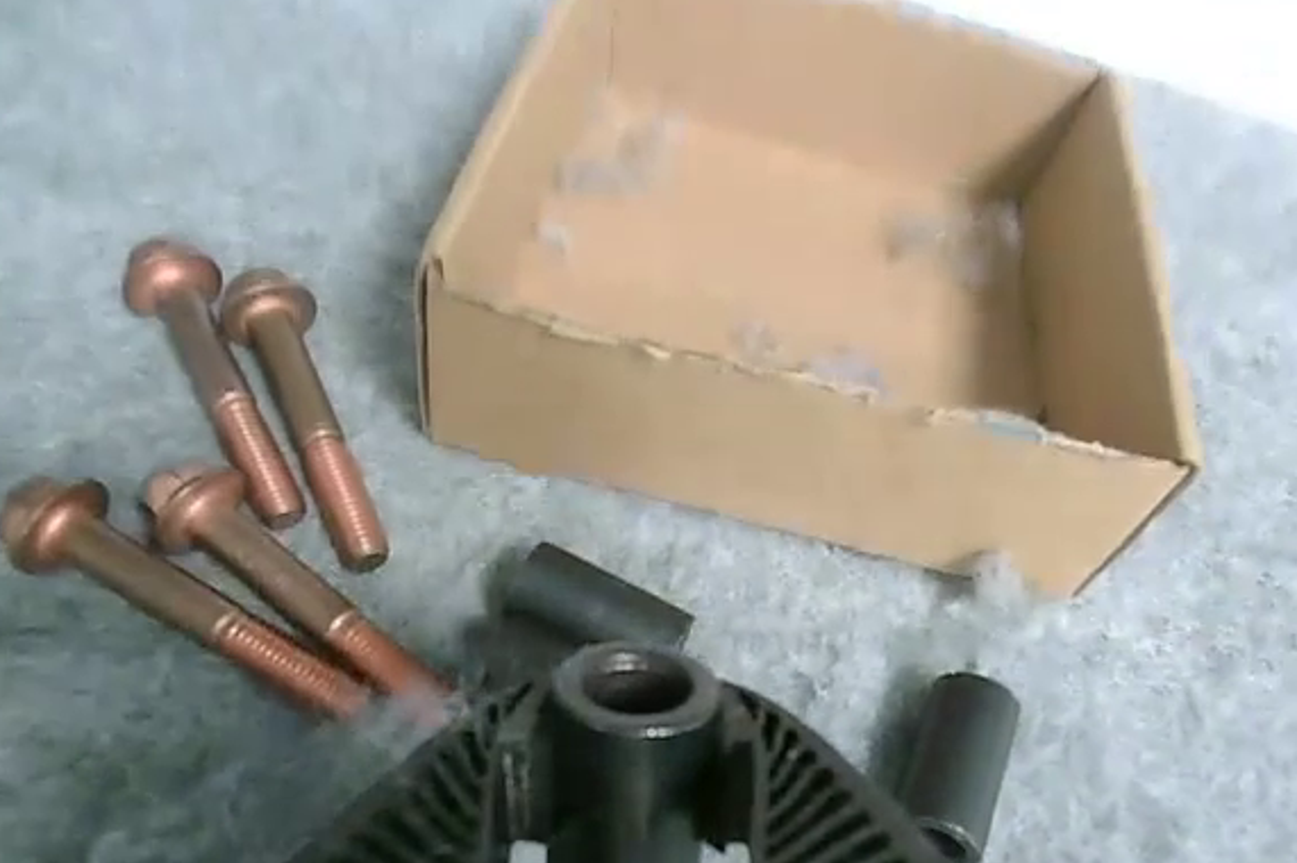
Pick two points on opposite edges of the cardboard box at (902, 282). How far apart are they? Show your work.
True span ≈ 14.9 cm
Edge pixels: (462, 176), (1173, 348)
Span in pixels = √((1173 − 462)² + (348 − 176)²) = 732 px
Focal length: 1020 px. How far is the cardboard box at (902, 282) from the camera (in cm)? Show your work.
Depth = focal length × true span / span in pixels = 1020 × 14.9 / 732 = 20.8 cm
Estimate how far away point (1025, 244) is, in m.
0.313
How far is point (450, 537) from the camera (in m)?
0.210
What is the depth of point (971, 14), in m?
0.405
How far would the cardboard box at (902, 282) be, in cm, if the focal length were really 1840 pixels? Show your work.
Depth = focal length × true span / span in pixels = 1840 × 14.9 / 732 = 37.5 cm
